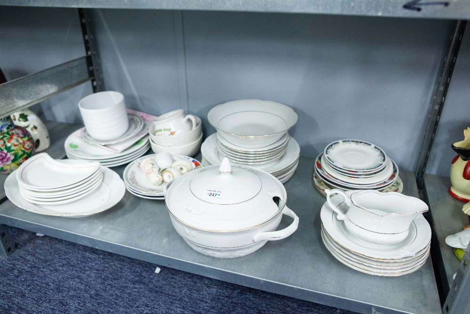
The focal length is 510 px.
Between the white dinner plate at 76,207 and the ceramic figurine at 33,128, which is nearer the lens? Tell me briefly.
That's the white dinner plate.

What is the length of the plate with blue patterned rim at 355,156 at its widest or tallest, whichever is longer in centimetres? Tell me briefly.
Somewhere around 16 centimeters.

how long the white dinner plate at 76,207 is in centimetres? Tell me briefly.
27 centimeters.

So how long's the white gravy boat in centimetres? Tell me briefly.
I'd say 20 centimeters.

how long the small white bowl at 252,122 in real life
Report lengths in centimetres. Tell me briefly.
Roughly 22 centimeters at its longest.

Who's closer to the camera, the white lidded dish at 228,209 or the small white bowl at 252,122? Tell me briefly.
It looks like the white lidded dish is nearer.

